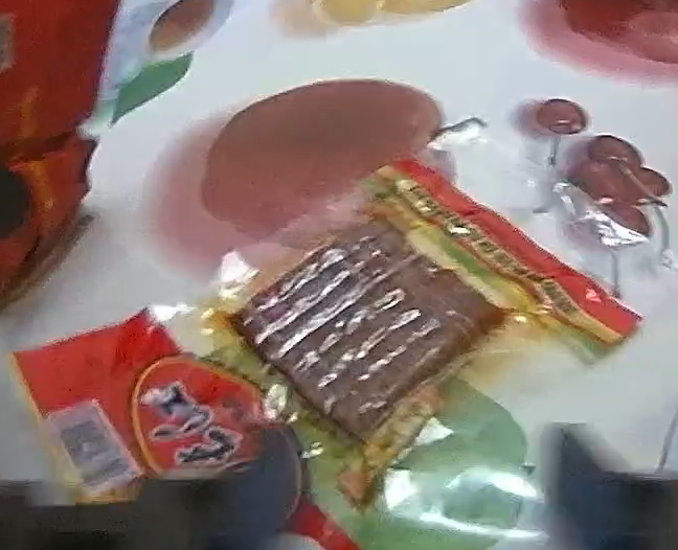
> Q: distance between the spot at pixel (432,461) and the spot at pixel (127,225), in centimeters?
I'd say 12.5 cm.
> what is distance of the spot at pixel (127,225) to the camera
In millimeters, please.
Approximately 242 mm.
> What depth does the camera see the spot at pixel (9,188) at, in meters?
About 0.184 m from the camera.
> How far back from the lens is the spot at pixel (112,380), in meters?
I'd say 0.201 m.
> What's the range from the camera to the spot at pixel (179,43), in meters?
0.311 m, roughly.
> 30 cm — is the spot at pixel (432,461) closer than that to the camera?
Yes.
